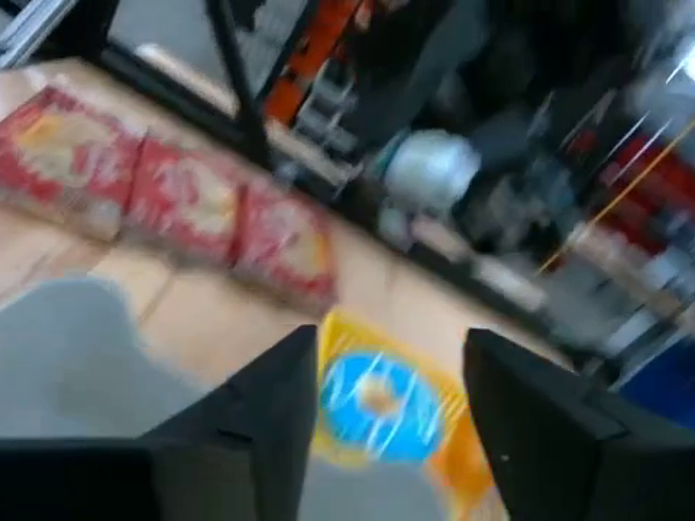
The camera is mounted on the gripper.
Input: Break down the path from the hand to the red popcorn bag at (49, 161) into its three gripper-frame parts.
[A] right 0.22 m, up 0.01 m, forward 0.24 m
[B] left 0.22 m, up 0.01 m, forward 0.24 m
Output: B
Input: How deep is the blue-iced donut relative to the fingertips, in the gripper's pointing direction?
[A] 0.21 m
[B] 0.13 m
Output: B
Input: Please tell me if, in the camera image, the end effector must shift up or down to be aimed at the blue-iced donut.
[A] up
[B] down
Output: B
